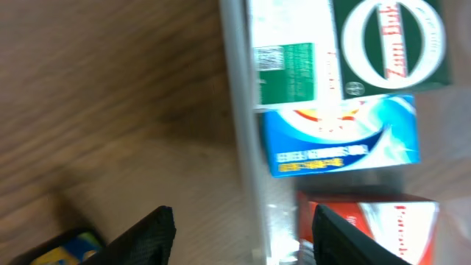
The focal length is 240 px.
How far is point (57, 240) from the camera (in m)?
0.170
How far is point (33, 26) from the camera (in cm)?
20.4
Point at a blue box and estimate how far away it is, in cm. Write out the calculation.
Position in the image: (355, 135)
Opposite edges: (265, 144), (415, 127)
Size in the image = sqrt((415 - 265)^2 + (144 - 127)^2) = 151 px
Real size ≈ 10.2 cm
Depth = focal length * real size / size in the image = 240 * 10.2 / 151 = 16.2 cm
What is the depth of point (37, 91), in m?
0.203
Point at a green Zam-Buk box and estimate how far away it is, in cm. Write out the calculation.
Position in the image: (370, 41)
Opposite edges: (254, 54), (445, 54)
Size in the image = 445 - 254 = 191 px
Real size ≈ 11.5 cm
Depth = focal length * real size / size in the image = 240 * 11.5 / 191 = 14.5 cm
